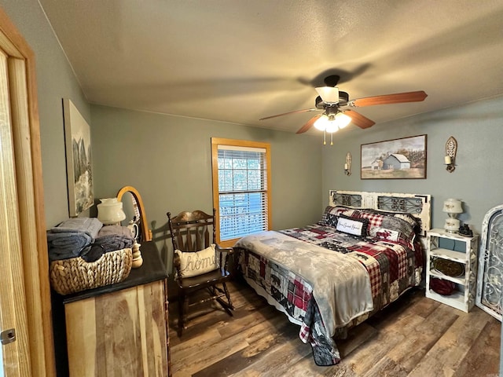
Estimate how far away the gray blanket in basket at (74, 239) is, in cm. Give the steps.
Opposite edges: (47, 231), (99, 231)
Actual size ≈ 22.8 cm
Apparent size = 99 - 47 = 52 px
Focal length ≈ 210 px
Distance = focal length · actual size / apparent size = 210 · 22.8 / 52 = 92.1 cm
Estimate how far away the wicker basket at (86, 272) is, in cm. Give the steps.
Opposite edges: (50, 280), (132, 265)
Actual size ≈ 36.0 cm
Apparent size = √((132 - 50)² + (280 - 265)²) = 83 px
Distance = focal length · actual size / apparent size = 210 · 36.0 / 83 = 91.1 cm
